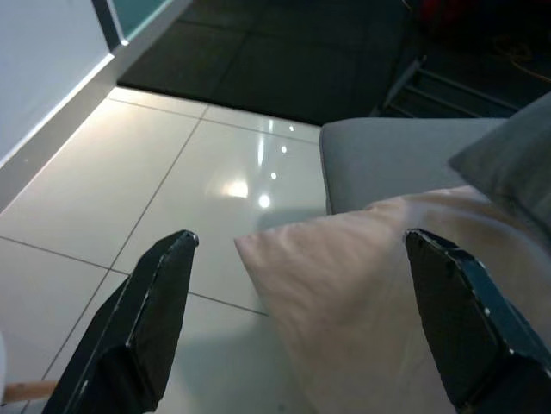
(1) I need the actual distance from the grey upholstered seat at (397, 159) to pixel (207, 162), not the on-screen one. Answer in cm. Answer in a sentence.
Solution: That's roughly 64.1 cm.
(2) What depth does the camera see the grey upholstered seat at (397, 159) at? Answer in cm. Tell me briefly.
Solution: Looks like 57.1 cm.
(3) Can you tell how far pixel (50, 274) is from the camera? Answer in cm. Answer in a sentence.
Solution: I'd say 84.4 cm.
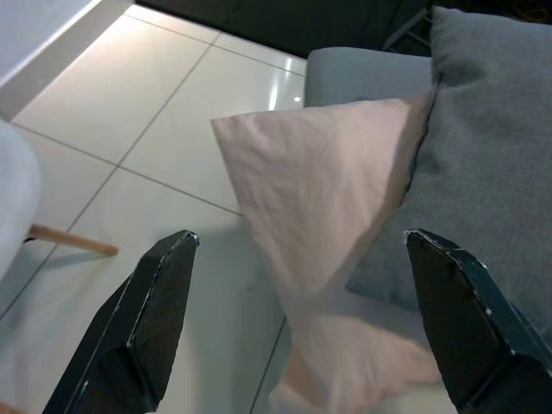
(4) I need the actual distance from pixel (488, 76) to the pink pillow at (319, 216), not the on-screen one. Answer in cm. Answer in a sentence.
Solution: That's roughly 22.5 cm.
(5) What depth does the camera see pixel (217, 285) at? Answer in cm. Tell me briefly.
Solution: Looks like 85.9 cm.
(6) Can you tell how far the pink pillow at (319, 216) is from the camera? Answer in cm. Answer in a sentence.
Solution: I'd say 39.4 cm.
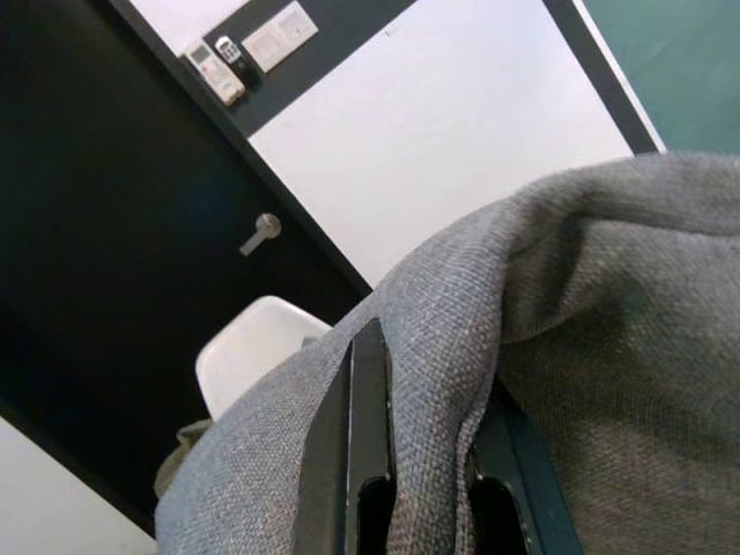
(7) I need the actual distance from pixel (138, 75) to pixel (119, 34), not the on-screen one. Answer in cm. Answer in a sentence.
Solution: That's roughly 8.4 cm.
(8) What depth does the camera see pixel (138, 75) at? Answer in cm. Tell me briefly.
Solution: Looks like 98.6 cm.
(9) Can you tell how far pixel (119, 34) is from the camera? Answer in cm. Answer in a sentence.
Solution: I'd say 96.3 cm.
